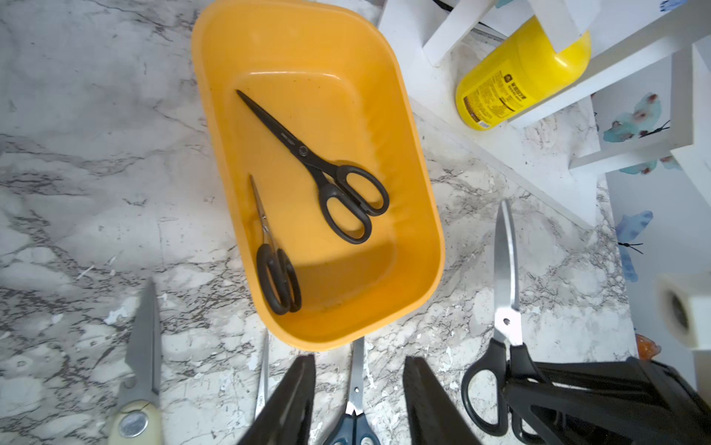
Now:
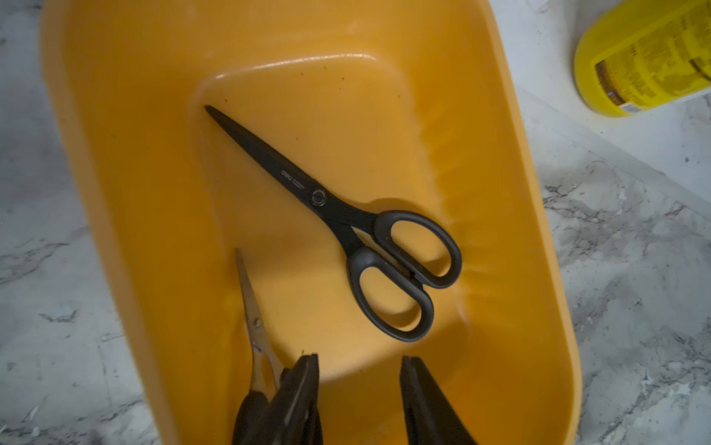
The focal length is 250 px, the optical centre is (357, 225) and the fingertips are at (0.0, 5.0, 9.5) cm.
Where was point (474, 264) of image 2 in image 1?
[395, 201]
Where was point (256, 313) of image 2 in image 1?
[263, 212]
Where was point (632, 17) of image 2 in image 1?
[476, 75]
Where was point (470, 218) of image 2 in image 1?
[392, 175]
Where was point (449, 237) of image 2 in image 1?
[382, 186]
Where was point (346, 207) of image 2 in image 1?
[319, 159]
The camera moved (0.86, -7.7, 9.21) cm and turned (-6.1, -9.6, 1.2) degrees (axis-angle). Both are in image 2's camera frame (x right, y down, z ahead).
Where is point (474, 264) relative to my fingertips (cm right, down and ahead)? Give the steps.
Match in image 1: (395, 201)
Lens distortion: small
Without the rotation = (395, 201) rotated by (6.1, 9.6, -1.2) degrees = (440, 171)
Shift in y = 171 − 264 = -93 px
Pixels from centre = 171 − 225 = -54 px
Depth = (focal length × move down − pixels from centre × move ahead) / shift = (250 × (-7.7) − (-54) × 9.21) / (-93) = (-1925 − (-497.34)) / (-93) = -1427.66 / (-93) = 15.4 cm
Right of the camera = (x − centre x) × depth / focal length = (474 − 357) × 15.4 / 250 = 7.2 cm
Down from the camera = (y − centre y) × depth / focal length = (264 − 225) × 15.4 / 250 = 2.4 cm
From the fingertips = (right, down, depth) − fingertips = (7.2, 2.4, 15.4) − (0.0, 5.0, 9.5) = (7.2, -2.6, 5.9) cm
Would the fingertips close on that exact spot? no
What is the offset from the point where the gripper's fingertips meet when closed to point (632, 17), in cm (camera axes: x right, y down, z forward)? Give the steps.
Match in image 1: (476, 75)
Lens distortion: small
Without the rotation = (476, 75) rotated by (6.1, 9.6, -1.2) degrees = (541, 13)
Shift in x = 541 − 632 = -91 px
Pixels from centre = 541 − 357 = 184 px
Depth = (focal length × move right − pixels from centre × move ahead) / shift = (250 × 0.86 − 184 × 9.21) / (-91) = (215 − 1694.64) / (-91) = -1479.64 / (-91) = 16.3 cm
Right of the camera ≈ 18.0 cm
Down from the camera ≈ -12.8 cm
From the fingertips = (right, down, depth) − fingertips = (18.0, -12.8, 16.3) − (0.0, 5.0, 9.5) = (18.0, -17.8, 6.8) cm
Would the fingertips close on that exact spot? no
